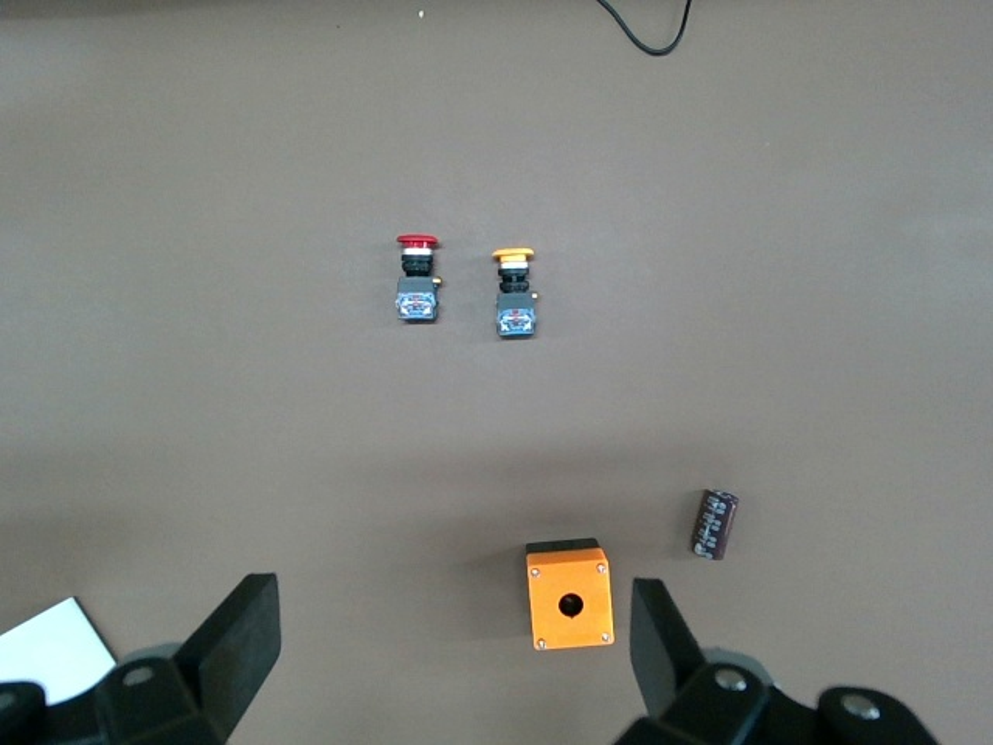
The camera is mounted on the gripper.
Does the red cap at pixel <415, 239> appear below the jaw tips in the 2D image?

No

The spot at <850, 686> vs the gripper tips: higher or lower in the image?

Lower

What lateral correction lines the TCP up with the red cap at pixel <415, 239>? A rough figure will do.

Left: 6 centimetres

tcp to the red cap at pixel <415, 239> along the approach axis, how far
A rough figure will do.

41 centimetres

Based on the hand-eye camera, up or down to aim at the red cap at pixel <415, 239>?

Up

